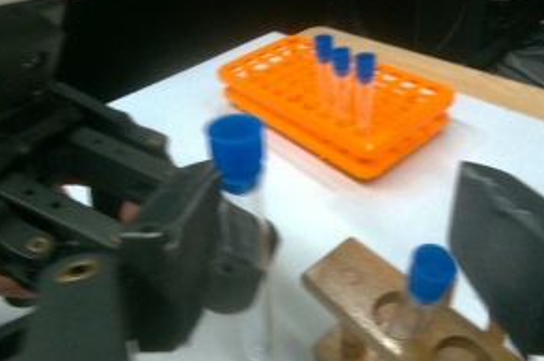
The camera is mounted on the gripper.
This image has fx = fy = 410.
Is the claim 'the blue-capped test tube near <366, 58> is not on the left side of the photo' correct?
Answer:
yes
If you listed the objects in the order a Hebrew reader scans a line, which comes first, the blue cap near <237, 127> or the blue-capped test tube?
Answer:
the blue-capped test tube
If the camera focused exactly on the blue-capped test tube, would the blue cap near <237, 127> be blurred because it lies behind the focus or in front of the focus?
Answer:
in front of the focus
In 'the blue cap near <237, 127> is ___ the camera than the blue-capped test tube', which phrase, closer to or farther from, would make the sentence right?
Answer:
closer to
